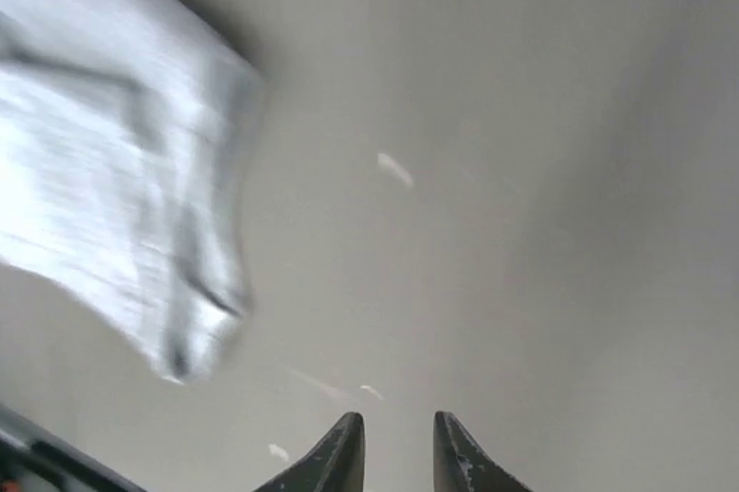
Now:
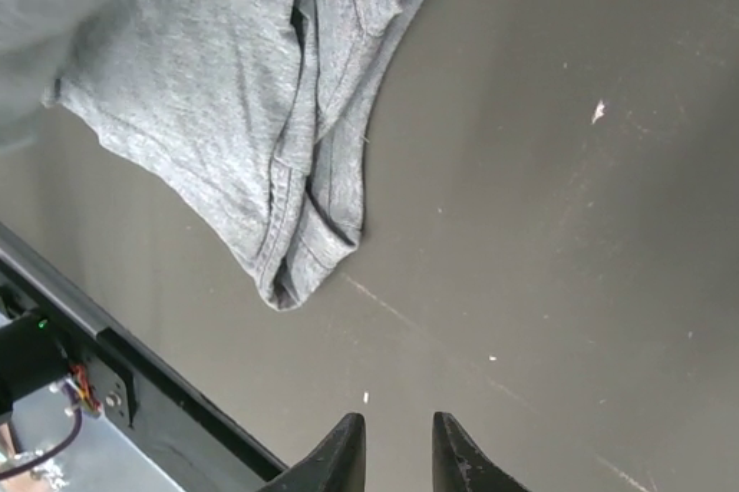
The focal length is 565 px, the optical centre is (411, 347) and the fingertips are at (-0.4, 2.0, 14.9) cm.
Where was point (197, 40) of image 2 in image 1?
[57, 154]
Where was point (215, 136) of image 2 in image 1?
[87, 233]
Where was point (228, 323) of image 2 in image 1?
[144, 409]
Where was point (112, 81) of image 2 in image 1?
out of view
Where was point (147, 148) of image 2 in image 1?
[35, 255]
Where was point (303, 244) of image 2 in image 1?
[192, 320]
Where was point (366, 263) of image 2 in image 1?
[259, 335]
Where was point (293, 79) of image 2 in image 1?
[141, 173]
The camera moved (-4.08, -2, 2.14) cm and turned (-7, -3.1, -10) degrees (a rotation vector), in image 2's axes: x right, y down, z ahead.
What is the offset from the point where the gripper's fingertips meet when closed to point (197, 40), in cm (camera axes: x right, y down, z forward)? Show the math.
Same point in image 1: (57, 154)
Lens distortion: small
Without the rotation = (57, 154) rotated by (7, 3.1, 10) degrees = (125, 22)
Disparity in x = 125 - 197 = -72 px
Pixels from centre = 125 - 411 = -286 px
Depth = (focal length × move right - pixels from centre × move ahead) / disparity = (565 × (-4.08) - (-286) × 2.14) / (-72) = (-2305.2 - (-612.04)) / (-72) = -1693.16 / (-72) = 23.5 cm
Right of the camera ≈ -9.1 cm
Down from the camera ≈ -12.9 cm
Offset = (right, down, depth) - fingertips = (-9.1, -12.9, 23.5) - (-0.4, 2.0, 14.9) = (-8.7, -14.9, 8.6) cm
Between the fingers? no
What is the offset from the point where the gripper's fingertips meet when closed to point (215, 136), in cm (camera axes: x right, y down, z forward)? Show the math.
Same point in image 1: (87, 233)
Lens distortion: small
Without the rotation = (87, 233) rotated by (7, 3.1, 10) degrees = (146, 110)
Disparity in x = 146 - 215 = -69 px
Pixels from centre = 146 - 411 = -265 px
Depth = (focal length × move right - pixels from centre × move ahead) / disparity = (565 × (-4.08) - (-265) × 2.14) / (-69) = (-2305.2 - (-567.1)) / (-69) = -1738.1 / (-69) = 25.2 cm
Right of the camera ≈ -8.9 cm
Down from the camera ≈ -9.5 cm
Offset = (right, down, depth) - fingertips = (-8.9, -9.5, 25.2) - (-0.4, 2.0, 14.9) = (-8.5, -11.5, 10.3) cm
Between the fingers? no
